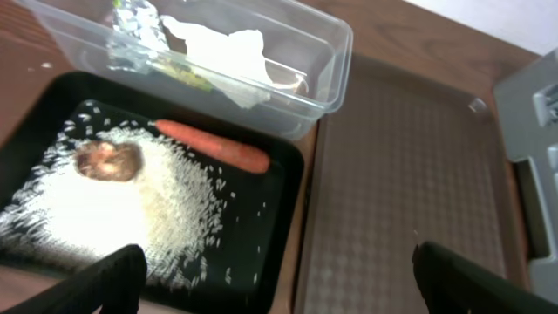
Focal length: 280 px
Are the gripper fingertips closer than 5 inches to the carrot at (237, 153)?
No.
what sideways move puts the gripper in line with the black tray at (260, 229)? In inches, please. Round it. Say it as you would aloud.
Left one inch.
How far ahead of the fingertips is the black tray at (260, 229), measured along the gripper's pointing direction? In inches, please. Round it. Say it as you would aloud.
Seven inches.
